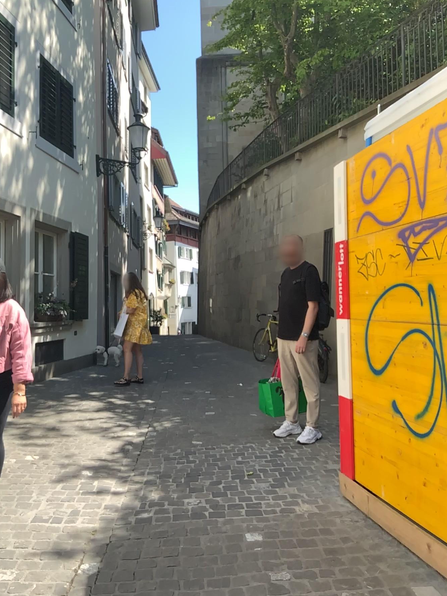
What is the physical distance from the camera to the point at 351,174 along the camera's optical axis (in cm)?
334

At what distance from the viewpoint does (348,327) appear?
11.2 feet

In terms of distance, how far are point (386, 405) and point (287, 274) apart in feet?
7.06

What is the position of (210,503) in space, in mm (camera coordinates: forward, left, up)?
(3416, 85, -1297)

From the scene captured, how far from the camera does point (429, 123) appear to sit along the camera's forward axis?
249 cm

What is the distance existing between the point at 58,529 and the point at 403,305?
7.54ft

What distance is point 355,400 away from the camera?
11.1ft

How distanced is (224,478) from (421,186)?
2418 millimetres

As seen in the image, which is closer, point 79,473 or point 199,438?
point 79,473

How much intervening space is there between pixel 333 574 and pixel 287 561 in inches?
9.2

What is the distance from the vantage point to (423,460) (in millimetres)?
2639

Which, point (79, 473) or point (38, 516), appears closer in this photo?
point (38, 516)

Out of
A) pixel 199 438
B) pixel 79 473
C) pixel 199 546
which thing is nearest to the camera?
pixel 199 546

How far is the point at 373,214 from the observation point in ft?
10.1

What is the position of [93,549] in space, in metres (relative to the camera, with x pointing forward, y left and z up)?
(2.86, 0.68, -1.33)

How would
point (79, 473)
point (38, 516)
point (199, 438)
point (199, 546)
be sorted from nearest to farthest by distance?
point (199, 546), point (38, 516), point (79, 473), point (199, 438)

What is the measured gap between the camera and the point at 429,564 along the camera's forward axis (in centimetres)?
254

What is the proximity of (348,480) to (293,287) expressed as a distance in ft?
6.40

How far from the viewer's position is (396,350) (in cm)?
287

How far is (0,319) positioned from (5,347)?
170mm

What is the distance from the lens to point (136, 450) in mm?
4629

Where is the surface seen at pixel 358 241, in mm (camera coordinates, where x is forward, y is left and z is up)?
(3280, -820, 341)

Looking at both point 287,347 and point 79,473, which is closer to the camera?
point 79,473
